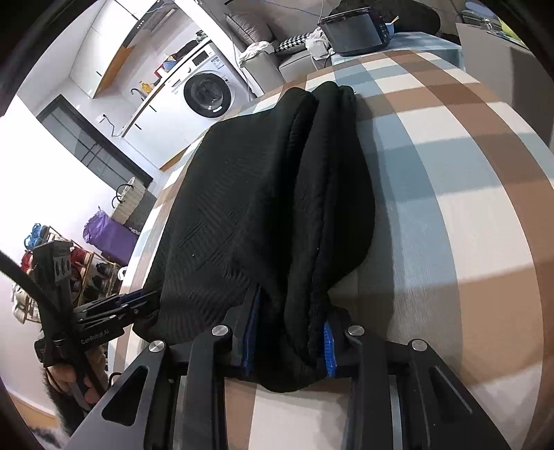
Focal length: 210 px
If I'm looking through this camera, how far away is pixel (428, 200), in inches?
5.1in.
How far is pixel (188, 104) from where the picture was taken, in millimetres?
1784mm.
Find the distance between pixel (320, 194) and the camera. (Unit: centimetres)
12.4cm.
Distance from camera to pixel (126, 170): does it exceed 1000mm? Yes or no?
Yes.
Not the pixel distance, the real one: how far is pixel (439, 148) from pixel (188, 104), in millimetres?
2434mm.
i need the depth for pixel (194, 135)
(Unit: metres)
2.325m.
